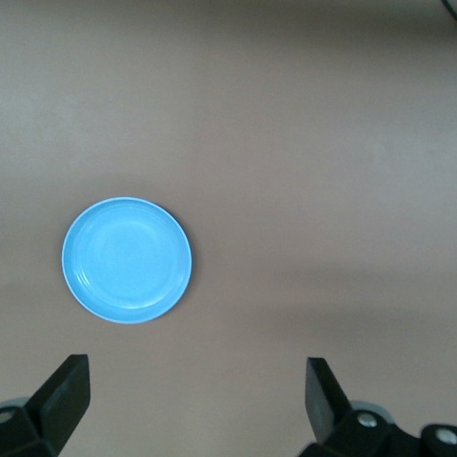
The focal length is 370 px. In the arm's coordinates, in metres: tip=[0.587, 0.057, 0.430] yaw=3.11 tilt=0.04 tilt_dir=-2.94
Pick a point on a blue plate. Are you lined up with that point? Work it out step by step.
Blue plate: pixel (126, 251)
Spot straight below the gripper: (205, 239)
Error right in the picture ≈ -0.125 m
Error up in the picture ≈ -0.017 m
Picture right, in the arm's axes = (cos(yaw), sin(yaw)) = (cos(3.11), sin(3.11)) = (-1.000, 0.032)
Picture up, in the arm's axes = (-sin(yaw), cos(yaw)) = (-0.032, -1.000)
Move = error right × picture right + error up × picture up = -0.125 × (-1.000, 0.032) + (-0.017) × (-0.032, -1.000) = (0.126, 0.013) m
Goal = tip + move = (0.587, 0.057) + (0.126, 0.013) = (0.713, 0.070) m
Length of the move = √(0.126² + 0.013²) = 0.127 m
Lined up (within 0.02 m)? 0.127 ≥ 0.02, so no
